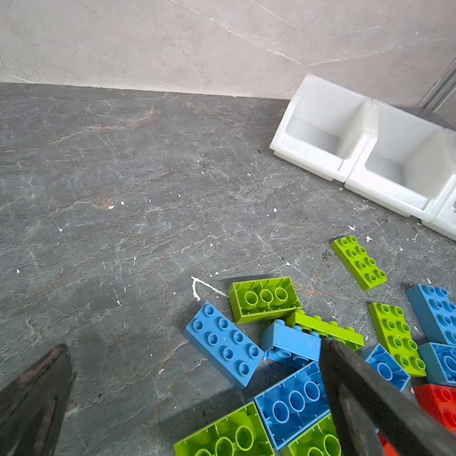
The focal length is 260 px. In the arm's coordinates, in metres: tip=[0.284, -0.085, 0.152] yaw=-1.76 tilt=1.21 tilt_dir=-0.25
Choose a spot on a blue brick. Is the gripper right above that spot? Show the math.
Blue brick: at (224, 343)
Where the gripper would land: (170, 417)
Offset right in the picture ~ 0.041 m
Offset up in the picture ~ 0.046 m
Picture right, in the arm's axes = (cos(yaw), sin(yaw)) = (cos(-1.76), sin(-1.76)) = (-0.188, -0.982)
Picture up, in the arm's axes = (-sin(yaw), cos(yaw)) = (0.982, -0.188)
Move = offset right * picture right + offset up * picture up = 0.041 * (-0.188, -0.982) + 0.046 * (0.982, -0.188) = (0.037, -0.049) m
Goal = tip + move = (0.284, -0.085) + (0.037, -0.049) = (0.321, -0.134) m
Length of the move = sqrt(0.037**2 + (-0.049)**2) = 0.061 m
Lined up (within 0.02 m)? 0.061 >= 0.02, so no
